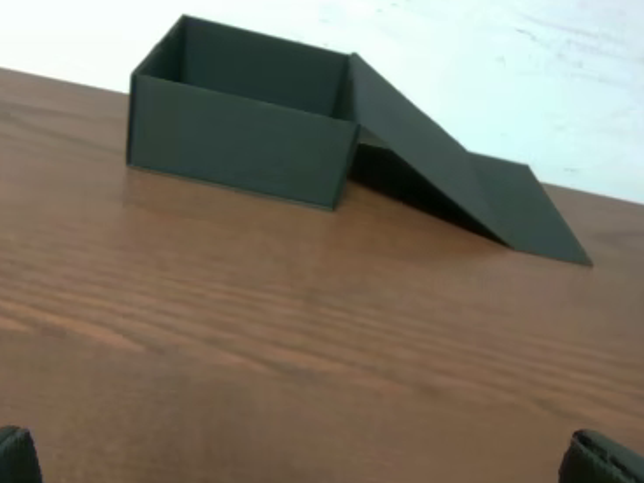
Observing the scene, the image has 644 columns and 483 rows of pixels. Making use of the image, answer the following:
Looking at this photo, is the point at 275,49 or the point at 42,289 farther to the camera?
the point at 275,49

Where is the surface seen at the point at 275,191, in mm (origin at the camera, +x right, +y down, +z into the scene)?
(-40, -42, 479)

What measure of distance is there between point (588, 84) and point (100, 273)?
1.798 ft

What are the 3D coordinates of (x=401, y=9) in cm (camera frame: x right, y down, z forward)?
(8.0, -23.6, 59.0)

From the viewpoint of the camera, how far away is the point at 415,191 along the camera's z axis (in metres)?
0.561

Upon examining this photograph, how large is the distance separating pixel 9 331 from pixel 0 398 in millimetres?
45

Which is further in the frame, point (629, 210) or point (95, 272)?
point (629, 210)

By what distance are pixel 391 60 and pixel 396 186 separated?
14.8 centimetres

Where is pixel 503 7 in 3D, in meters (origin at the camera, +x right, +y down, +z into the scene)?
(0.184, -0.238, 0.593)

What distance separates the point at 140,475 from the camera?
0.252 m

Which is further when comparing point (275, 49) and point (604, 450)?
point (275, 49)

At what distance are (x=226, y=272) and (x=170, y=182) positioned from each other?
0.386 feet

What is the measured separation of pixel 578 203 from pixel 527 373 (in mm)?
323

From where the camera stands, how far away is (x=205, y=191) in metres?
0.465

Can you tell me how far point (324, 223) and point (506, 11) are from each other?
12.30 inches

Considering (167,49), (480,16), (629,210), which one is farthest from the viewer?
(629,210)

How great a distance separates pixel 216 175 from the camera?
47.0 centimetres

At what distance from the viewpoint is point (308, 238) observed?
1.463 feet

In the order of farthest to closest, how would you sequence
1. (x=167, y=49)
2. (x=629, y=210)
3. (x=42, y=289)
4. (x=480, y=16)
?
(x=629, y=210)
(x=480, y=16)
(x=167, y=49)
(x=42, y=289)

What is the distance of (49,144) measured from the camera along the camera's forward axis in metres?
0.465

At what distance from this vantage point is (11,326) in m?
0.302

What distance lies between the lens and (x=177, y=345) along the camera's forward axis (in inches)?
12.63

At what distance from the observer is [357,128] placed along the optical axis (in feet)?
1.469
